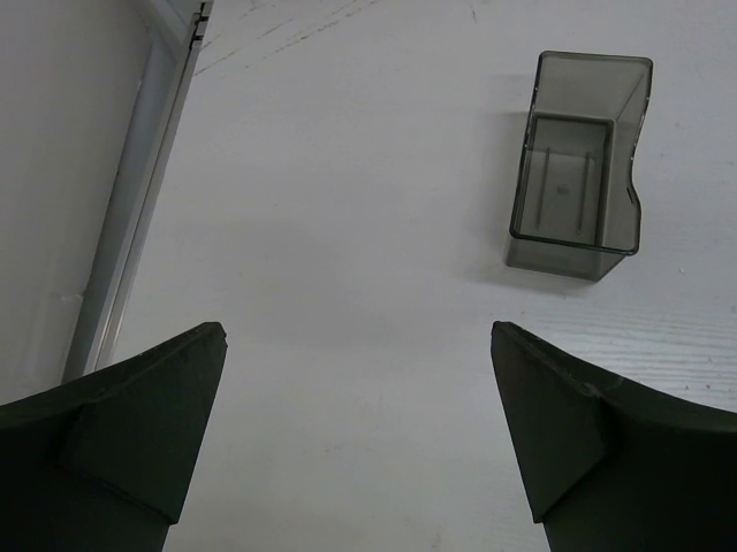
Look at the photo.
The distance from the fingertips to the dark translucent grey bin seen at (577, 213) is 0.282 meters.
